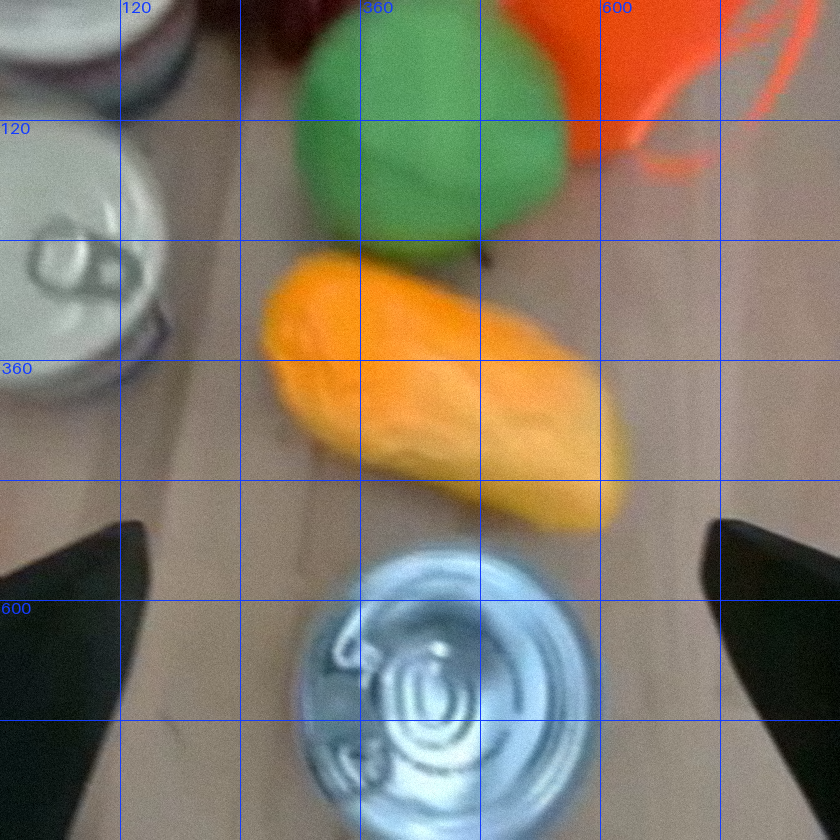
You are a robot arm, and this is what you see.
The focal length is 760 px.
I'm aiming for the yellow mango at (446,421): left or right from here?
right
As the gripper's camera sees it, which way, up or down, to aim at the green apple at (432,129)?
up
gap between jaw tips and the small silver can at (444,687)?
11.1 centimetres
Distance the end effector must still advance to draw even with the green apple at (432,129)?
11.4 centimetres
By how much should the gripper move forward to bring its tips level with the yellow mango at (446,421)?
9.4 centimetres
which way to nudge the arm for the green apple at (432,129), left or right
right
